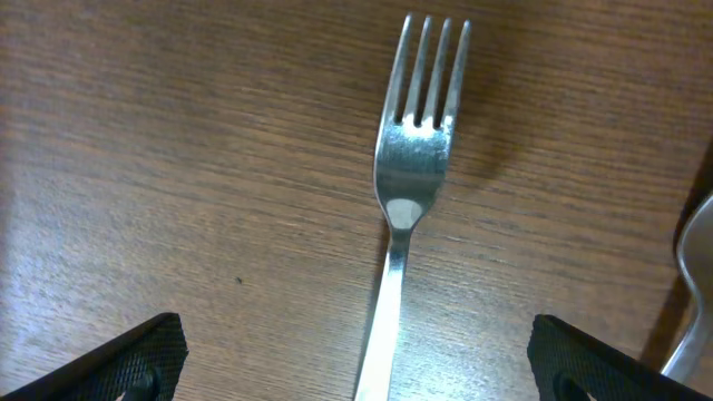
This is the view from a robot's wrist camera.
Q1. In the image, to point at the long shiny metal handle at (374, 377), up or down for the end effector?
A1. Down.

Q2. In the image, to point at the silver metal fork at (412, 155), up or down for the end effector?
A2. Up.

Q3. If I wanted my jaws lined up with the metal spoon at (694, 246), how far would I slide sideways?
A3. Right by 12.0 centimetres.

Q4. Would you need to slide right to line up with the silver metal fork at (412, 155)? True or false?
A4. True.

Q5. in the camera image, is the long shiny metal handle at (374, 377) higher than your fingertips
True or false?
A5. False.

